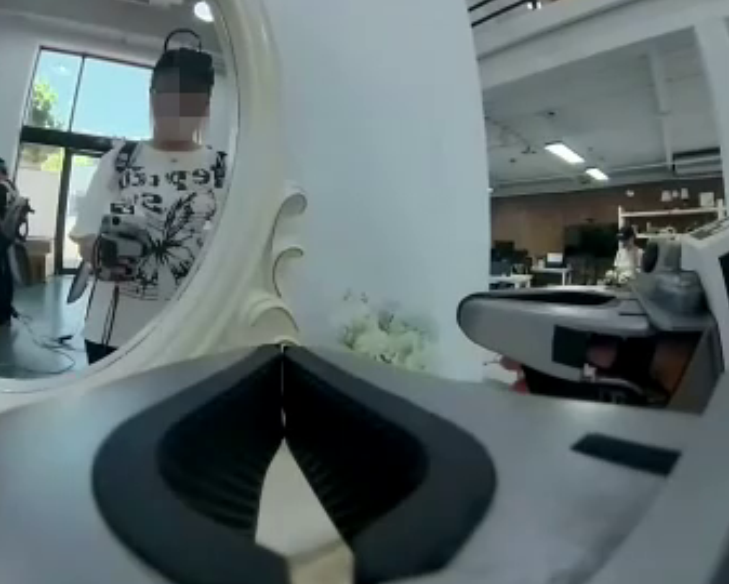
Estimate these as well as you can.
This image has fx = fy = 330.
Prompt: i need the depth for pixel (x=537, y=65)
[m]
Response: 2.283 m

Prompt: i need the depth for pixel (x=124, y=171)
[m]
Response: 0.261 m

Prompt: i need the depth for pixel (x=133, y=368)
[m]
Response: 0.271 m

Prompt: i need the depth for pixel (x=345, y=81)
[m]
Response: 0.421 m

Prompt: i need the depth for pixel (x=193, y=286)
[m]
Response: 0.304 m

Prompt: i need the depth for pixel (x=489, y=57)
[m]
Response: 2.538 m

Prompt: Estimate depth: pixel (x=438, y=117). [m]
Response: 0.617 m

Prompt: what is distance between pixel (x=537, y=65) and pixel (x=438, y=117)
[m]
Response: 2.610 m

